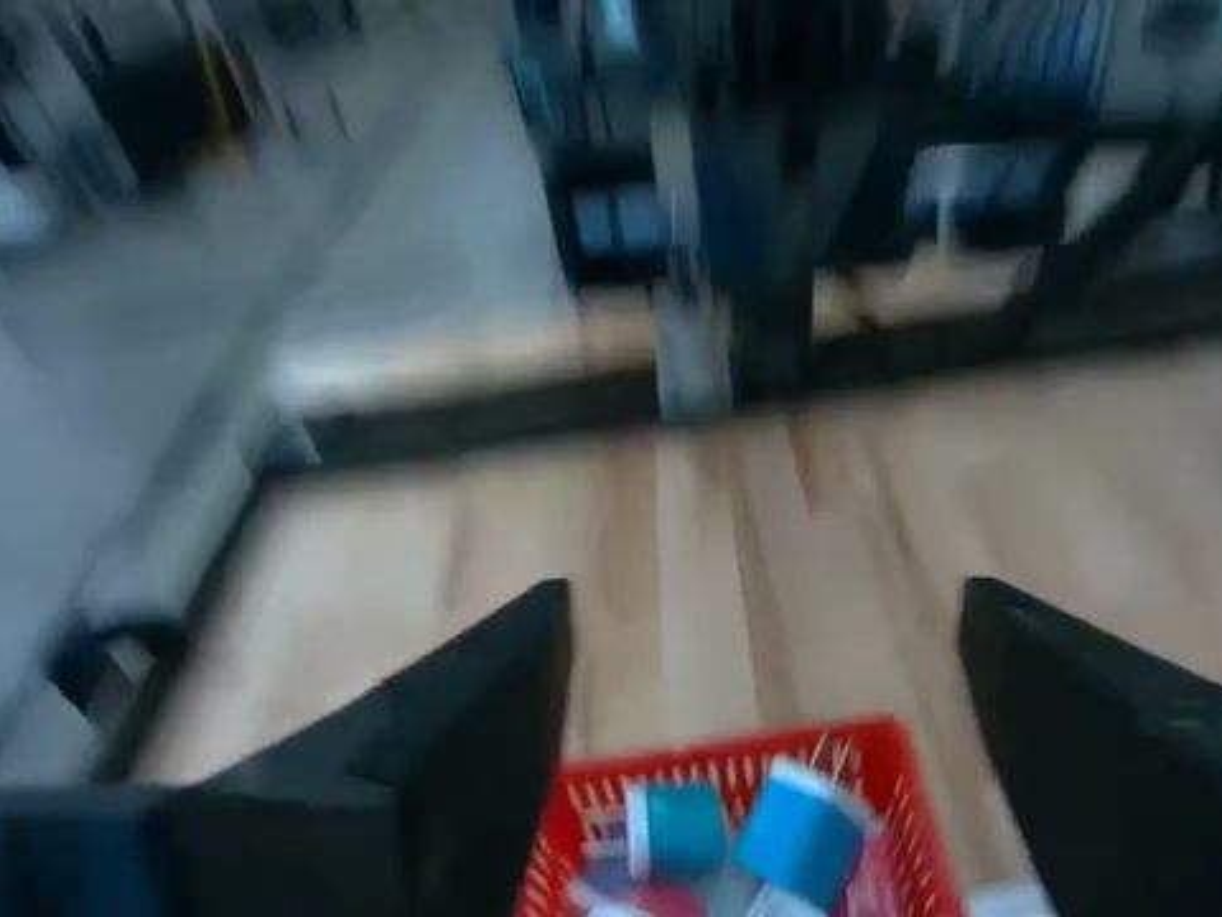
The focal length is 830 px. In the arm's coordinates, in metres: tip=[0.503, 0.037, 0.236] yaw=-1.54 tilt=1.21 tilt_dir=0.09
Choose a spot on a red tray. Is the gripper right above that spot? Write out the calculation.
Red tray: at (637, 762)
Where the gripper would land: below the image
Gap right in the image ≈ -0.063 m
Gap up in the image ≈ 0.088 m
Image right, in the arm's axes = (cos(yaw), sin(yaw)) = (cos(-1.54), sin(-1.54)) = (0.031, -1.000)
Image up, in the arm's axes = (-sin(yaw), cos(yaw)) = (1.000, 0.031)
Move = gap right × image right + gap up × image up = -0.063 × (0.031, -1.000) + 0.088 × (1.000, 0.031) = (0.086, 0.066) m
New position = tip + move = (0.503, 0.037) + (0.086, 0.066) = (0.589, 0.103) m
Length of the move = √(0.086² + 0.066²) = 0.108 m
Lined up (within 0.02 m)? 0.108 ≥ 0.02, so no
